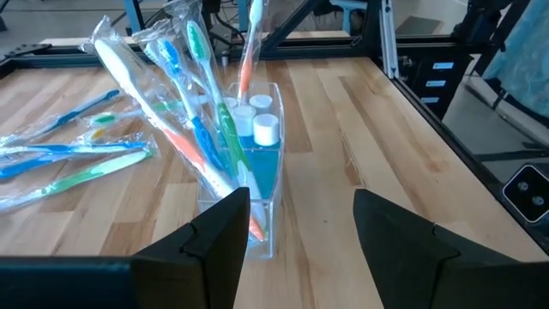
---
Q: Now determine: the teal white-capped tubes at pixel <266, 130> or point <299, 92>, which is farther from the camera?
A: point <299, 92>
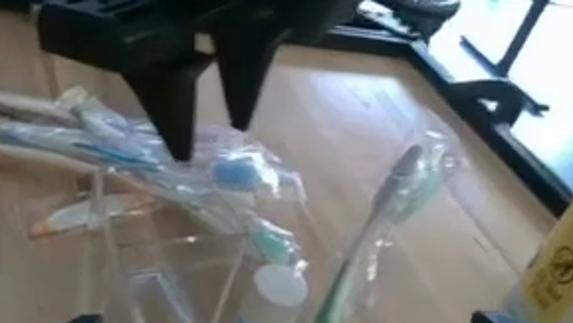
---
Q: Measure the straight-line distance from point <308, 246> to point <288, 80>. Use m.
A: 0.244
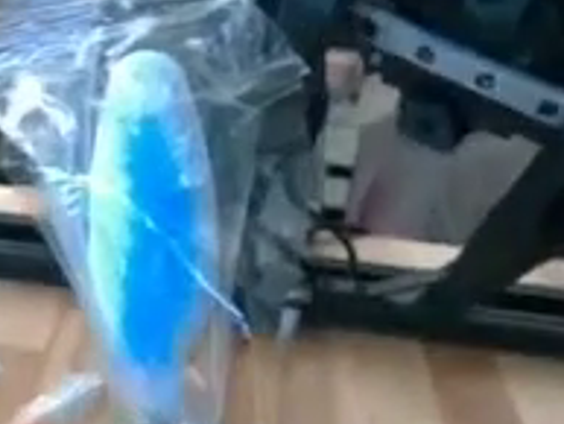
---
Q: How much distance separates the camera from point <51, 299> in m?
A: 0.585
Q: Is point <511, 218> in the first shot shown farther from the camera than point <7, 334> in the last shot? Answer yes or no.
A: no
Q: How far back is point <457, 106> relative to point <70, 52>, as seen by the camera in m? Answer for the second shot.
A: 0.429
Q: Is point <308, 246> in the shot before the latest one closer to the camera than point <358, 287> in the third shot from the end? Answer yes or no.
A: no
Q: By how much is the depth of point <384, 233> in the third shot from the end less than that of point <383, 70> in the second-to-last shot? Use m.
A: 0.649
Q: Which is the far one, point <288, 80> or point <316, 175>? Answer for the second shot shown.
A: point <288, 80>
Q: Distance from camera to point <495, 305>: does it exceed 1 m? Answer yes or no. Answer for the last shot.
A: no
